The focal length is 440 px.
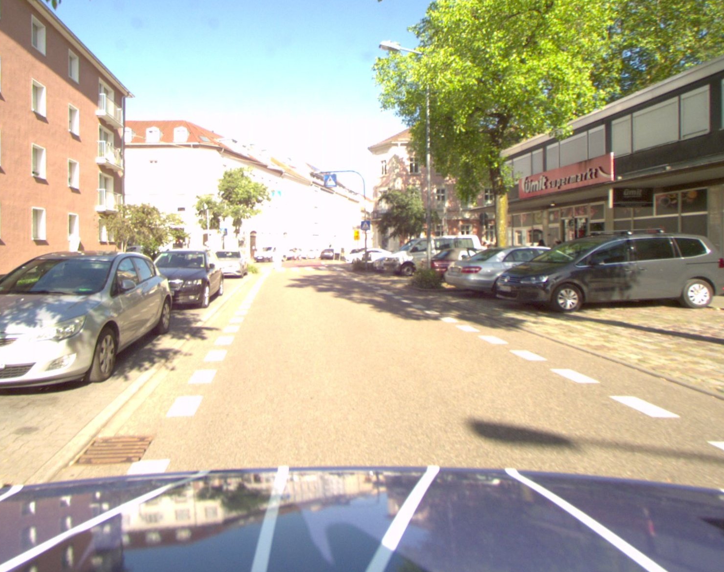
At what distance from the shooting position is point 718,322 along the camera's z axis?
10452 millimetres

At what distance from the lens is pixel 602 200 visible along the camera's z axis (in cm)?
2118

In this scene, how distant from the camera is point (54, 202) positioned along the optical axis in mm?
18380

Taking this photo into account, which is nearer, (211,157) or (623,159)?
(623,159)

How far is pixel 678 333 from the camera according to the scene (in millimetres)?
9202

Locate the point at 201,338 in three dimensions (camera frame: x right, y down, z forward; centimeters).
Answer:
(-300, 98, 787)

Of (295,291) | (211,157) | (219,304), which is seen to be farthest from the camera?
(211,157)

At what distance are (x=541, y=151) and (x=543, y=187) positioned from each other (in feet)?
16.3

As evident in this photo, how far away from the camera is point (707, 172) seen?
46.0 ft

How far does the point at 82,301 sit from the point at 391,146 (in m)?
44.0

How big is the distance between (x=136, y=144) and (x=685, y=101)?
4161cm

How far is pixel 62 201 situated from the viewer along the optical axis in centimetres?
1905

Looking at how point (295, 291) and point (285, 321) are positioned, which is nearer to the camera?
point (285, 321)

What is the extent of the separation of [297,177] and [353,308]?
5751cm

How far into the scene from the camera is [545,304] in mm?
10660

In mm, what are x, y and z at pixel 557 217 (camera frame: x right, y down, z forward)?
(9557, -3589, 24489)

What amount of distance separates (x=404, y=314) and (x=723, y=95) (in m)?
13.1

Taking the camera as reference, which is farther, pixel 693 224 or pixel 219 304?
pixel 693 224

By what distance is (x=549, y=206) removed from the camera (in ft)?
83.1

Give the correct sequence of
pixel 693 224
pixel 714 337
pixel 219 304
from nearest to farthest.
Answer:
pixel 714 337
pixel 219 304
pixel 693 224

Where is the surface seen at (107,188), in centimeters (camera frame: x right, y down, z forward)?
(-1620, -608, 2533)

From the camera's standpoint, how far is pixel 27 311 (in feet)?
14.5

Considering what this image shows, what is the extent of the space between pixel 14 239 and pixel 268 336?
14386 millimetres
